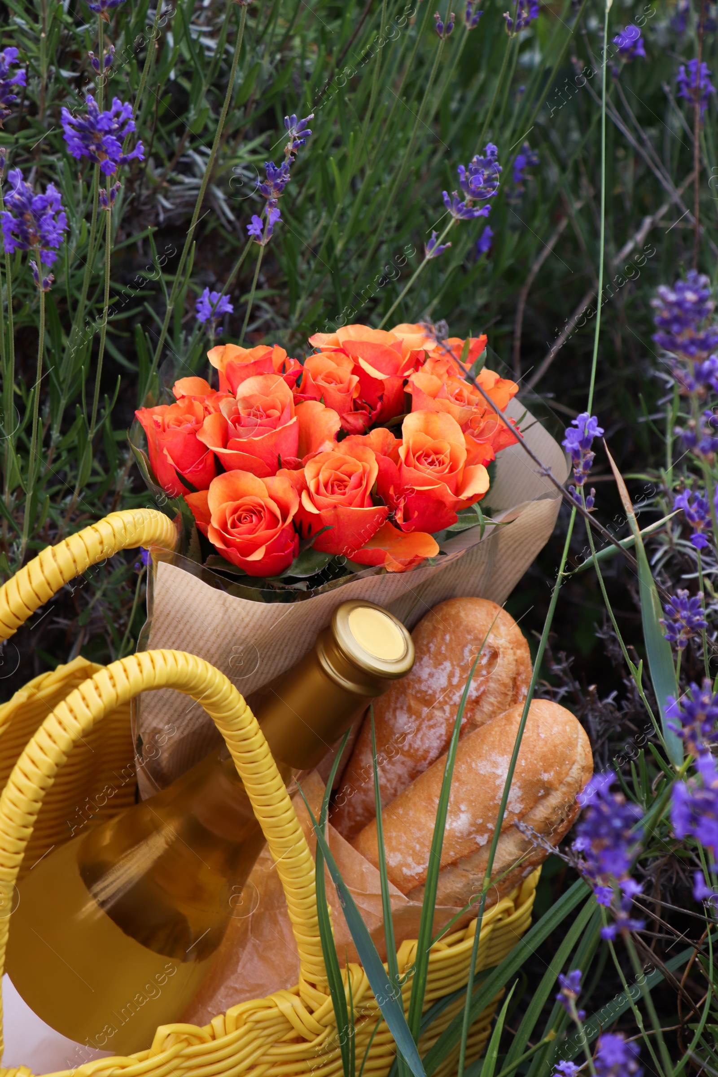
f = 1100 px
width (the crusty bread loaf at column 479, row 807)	61 millimetres
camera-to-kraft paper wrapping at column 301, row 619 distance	454 millimetres
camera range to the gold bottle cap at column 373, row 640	434 millimetres
